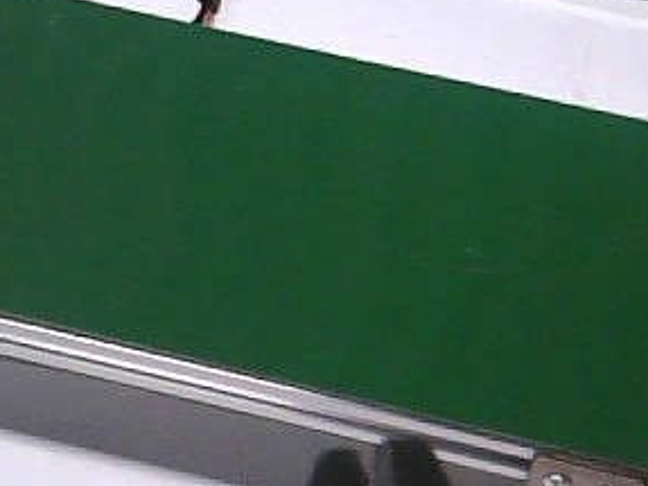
1. In this image, which is closer: the surface at <585, 118> or the surface at <366, 48>?
the surface at <585, 118>
2. In this image, which is closer: the surface at <93, 319> or the surface at <592, 136>?
the surface at <93, 319>
3. Find the depth of the surface at <50, 292>. Give it in mm.
351 mm
4. Checking: how far is the surface at <19, 12> from my camera right now in mm?
434 mm
5. What is the distance between the camera and the surface at <646, 240> in mm?
373 mm
6. Please compute the straight-line distance between the surface at <366, 48> and the surface at <592, 136>. Give it in mm.
163 mm
7. How far apart are the surface at <93, 319> and the surface at <646, 240> in real space, point to point in mm?
184 mm
